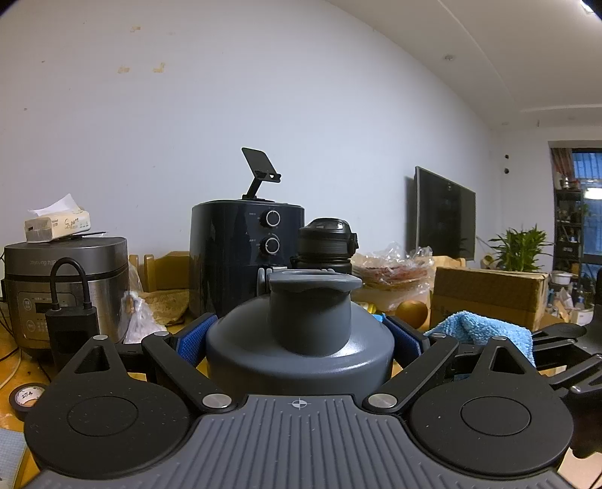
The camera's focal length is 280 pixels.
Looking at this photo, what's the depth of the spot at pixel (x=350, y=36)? Around 4.0 ft.
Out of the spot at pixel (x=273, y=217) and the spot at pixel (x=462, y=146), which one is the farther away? The spot at pixel (x=462, y=146).
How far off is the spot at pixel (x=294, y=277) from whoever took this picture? Around 0.3 ft.
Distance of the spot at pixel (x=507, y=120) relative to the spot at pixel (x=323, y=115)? Around 8.2 ft.
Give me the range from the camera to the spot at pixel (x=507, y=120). Around 7.1 ft.
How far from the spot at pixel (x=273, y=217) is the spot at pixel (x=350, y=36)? Around 4.6 ft.
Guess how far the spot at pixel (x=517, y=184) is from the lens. Around 7.7 ft.
